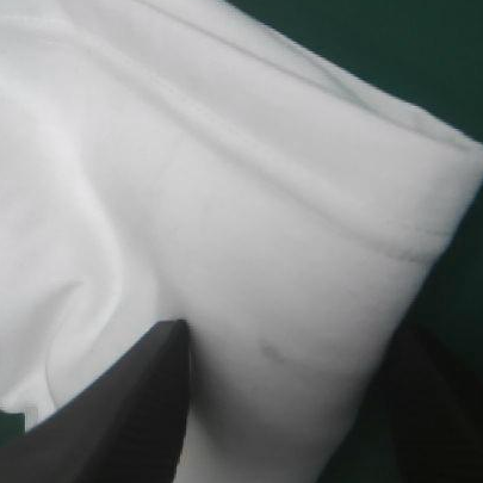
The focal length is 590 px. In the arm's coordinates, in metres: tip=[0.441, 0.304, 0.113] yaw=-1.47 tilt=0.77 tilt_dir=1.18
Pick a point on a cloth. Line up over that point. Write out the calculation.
Cloth: at (88, 237)
Spot straight below the gripper: (288, 364)
Offset right in the image ≈ -0.054 m
Offset up in the image ≈ 0.024 m
Image right, in the arm's axes = (cos(yaw), sin(yaw)) = (cos(-1.47), sin(-1.47)) = (0.101, -0.995)
Image up, in the arm's axes = (-sin(yaw), cos(yaw)) = (0.995, 0.101)
Move = offset right × image right + offset up × image up = -0.054 × (0.101, -0.995) + 0.024 × (0.995, 0.101) = (0.018, 0.056) m
Goal = tip + move = (0.441, 0.304) + (0.018, 0.056) = (0.459, 0.360) m
Distance to move = √(0.018² + 0.056²) = 0.059 m
Lined up already (within 0.02 m)? 0.059 ≥ 0.02, so no
